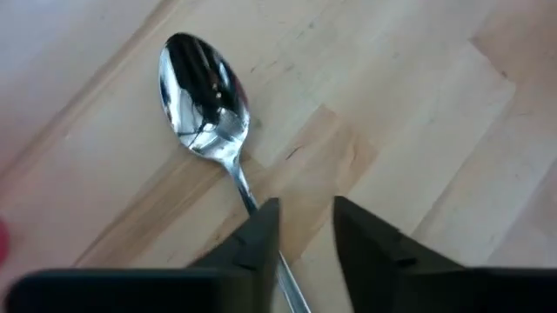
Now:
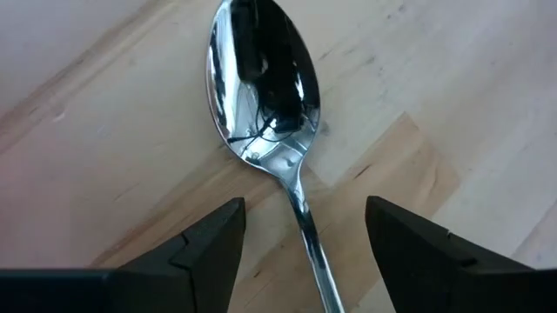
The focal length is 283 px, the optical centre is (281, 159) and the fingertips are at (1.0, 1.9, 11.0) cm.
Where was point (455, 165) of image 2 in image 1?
[371, 141]
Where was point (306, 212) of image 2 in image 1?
[248, 189]
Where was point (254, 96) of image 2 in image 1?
[192, 101]
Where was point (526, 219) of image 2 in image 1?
[437, 180]
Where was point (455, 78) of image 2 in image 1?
[363, 72]
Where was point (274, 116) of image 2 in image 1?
[210, 116]
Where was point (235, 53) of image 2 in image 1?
[175, 75]
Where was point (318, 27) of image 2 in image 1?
[246, 49]
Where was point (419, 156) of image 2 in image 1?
[338, 137]
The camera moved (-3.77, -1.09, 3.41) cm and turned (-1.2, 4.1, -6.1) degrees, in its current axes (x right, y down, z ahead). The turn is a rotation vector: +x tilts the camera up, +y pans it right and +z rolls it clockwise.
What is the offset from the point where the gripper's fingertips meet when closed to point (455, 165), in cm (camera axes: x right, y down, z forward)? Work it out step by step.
Match in image 1: (371, 141)
Lens distortion: small
Without the rotation = (371, 141) rotated by (1.2, -4.1, 6.1) degrees = (351, 144)
Parallax in x = 351 - 455 = -104 px
Pixels from centre = 351 - 281 = 70 px
Depth = (focal length × move right - pixels from centre × move ahead) / parallax = (283 × (-3.77) - 70 × 3.41) / (-104) = (-1066.91 - 238.7) / (-104) = -1305.61 / (-104) = 12.6 cm
Right of the camera ≈ 7.9 cm
Down from the camera ≈ 0.3 cm
From the fingertips = (right, down, depth) - fingertips = (7.9, 0.3, 12.6) - (1.0, 1.9, 11.0) = (6.9, -1.6, 1.6) cm
Would closing now pinch that exact spot? no
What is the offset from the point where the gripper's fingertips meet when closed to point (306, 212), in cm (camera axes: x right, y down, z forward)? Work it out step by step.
Match in image 1: (248, 189)
Lens distortion: small
Without the rotation = (248, 189) rotated by (1.2, -4.1, 6.1) degrees = (225, 179)
Parallax in x = 225 - 306 = -81 px
Pixels from centre = 225 - 281 = -56 px
Depth = (focal length × move right - pixels from centre × move ahead) / parallax = (283 × (-3.77) - (-56) × 3.41) / (-81) = (-1066.91 - (-190.96)) / (-81) = -875.95 / (-81) = 10.8 cm
Right of the camera = (x - centre x) × depth / focal length = (306 - 281) × 10.8 / 283 = 1.0 cm
Down from the camera = (y - centre y) × depth / focal length = (212 - 159) × 10.8 / 283 = 2.0 cm
From the fingertips = (right, down, depth) - fingertips = (1.0, 2.0, 10.8) - (1.0, 1.9, 11.0) = (0.0, 0.1, -0.2) cm
Would closing now pinch that exact spot? yes
